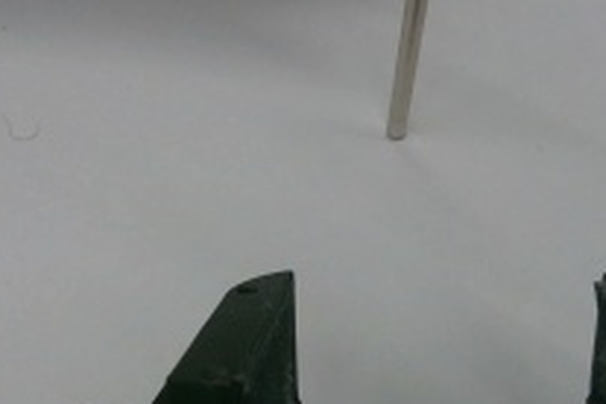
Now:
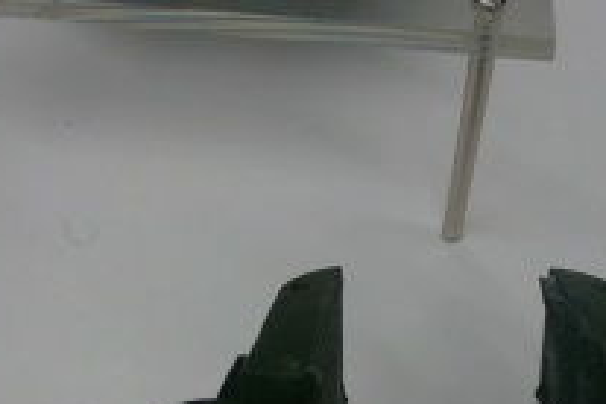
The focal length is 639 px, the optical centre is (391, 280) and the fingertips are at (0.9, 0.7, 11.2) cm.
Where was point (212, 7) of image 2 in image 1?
out of view
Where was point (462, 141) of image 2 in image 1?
[406, 36]
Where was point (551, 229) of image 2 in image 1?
[495, 134]
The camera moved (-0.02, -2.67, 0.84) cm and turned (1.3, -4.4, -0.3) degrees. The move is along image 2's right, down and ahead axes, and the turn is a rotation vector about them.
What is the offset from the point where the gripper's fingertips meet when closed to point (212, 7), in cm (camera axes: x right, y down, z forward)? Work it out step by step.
Match in image 1: out of view, so can't triangulate
Depth by eye ≈ 14.1 cm
Right of the camera = (x − centre x) × depth ÷ focal length = (212 − 391) × 14.1 ÷ 639 = -3.9 cm
Down from the camera = (y − centre y) × depth ÷ focal length = (7 − 280) × 14.1 ÷ 639 = -6.0 cm
Offset = (right, down, depth) − fingertips = (-3.9, -6.0, 14.1) − (0.9, 0.7, 11.2) = (-4.8, -6.7, 2.9) cm
Between the fingers? no
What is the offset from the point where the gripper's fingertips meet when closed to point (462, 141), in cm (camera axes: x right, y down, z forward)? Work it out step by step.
Match in image 1: (406, 36)
Lens distortion: small
With the camera's turn undone = (406, 36) rotated by (-1.3, 4.4, 0.3) degrees = (456, 52)
Disparity in y = 52 − 141 = -89 px
Pixels from centre = 52 − 280 = -228 px
Depth = (focal length × move down − pixels from centre × move ahead) ÷ disparity = (639 × (-2.67) − (-228) × 0.84) ÷ (-89) = (-1706.13 − (-191.52)) ÷ (-89) = -1514.61 ÷ (-89) = 17.0 cm
Right of the camera = (x − centre x) × depth ÷ focal length = (462 − 391) × 17.0 ÷ 639 = 1.9 cm
Down from the camera = (y − centre y) × depth ÷ focal length = (141 − 280) × 17.0 ÷ 639 = -3.7 cm
Offset = (right, down, depth) − fingertips = (1.9, -3.7, 17.0) − (0.9, 0.7, 11.2) = (1.0, -4.4, 5.8) cm
Between the fingers? no
